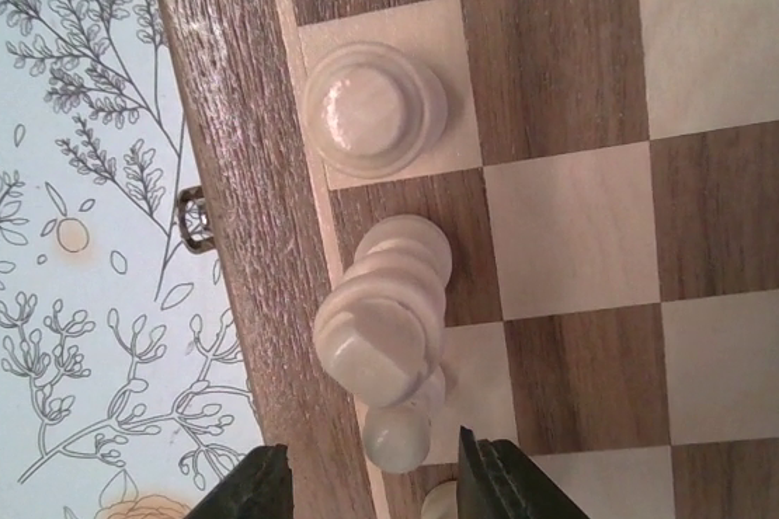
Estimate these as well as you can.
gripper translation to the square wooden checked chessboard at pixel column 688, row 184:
5 cm to the right; 4 cm up; 3 cm forward
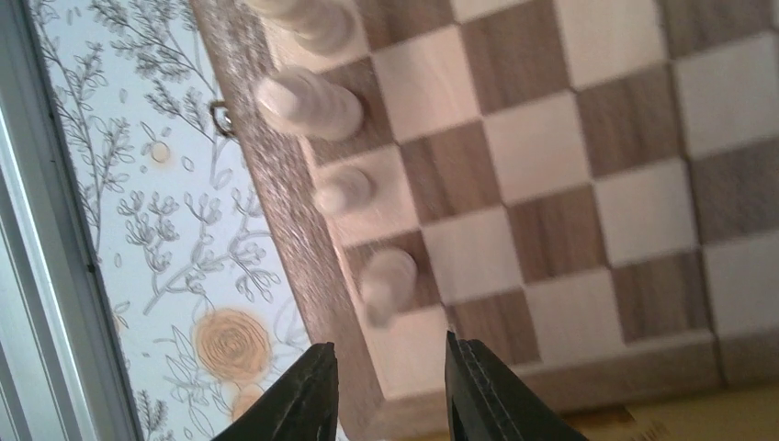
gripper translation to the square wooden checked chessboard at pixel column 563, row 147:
5 cm to the right; 4 cm up; 6 cm forward
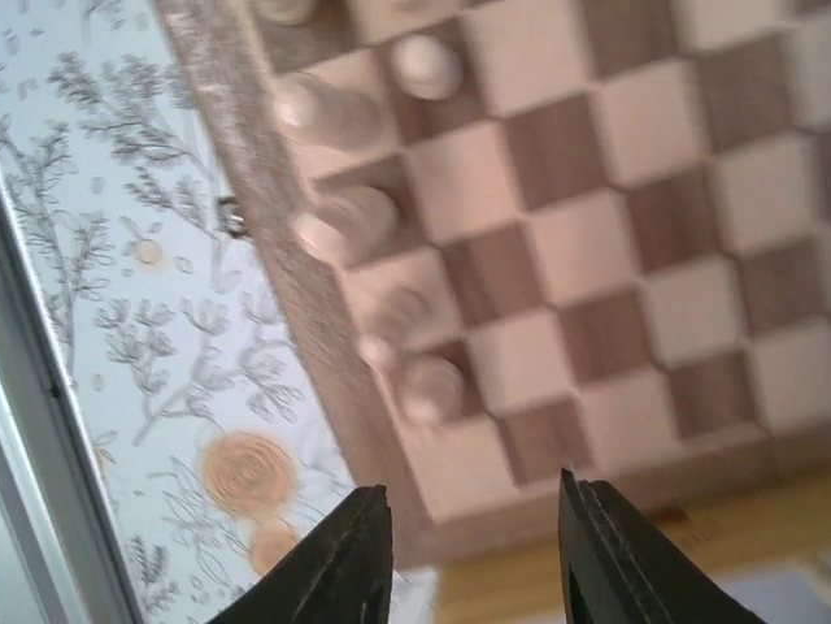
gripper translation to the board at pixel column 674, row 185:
6 cm to the right; 3 cm up; 10 cm forward
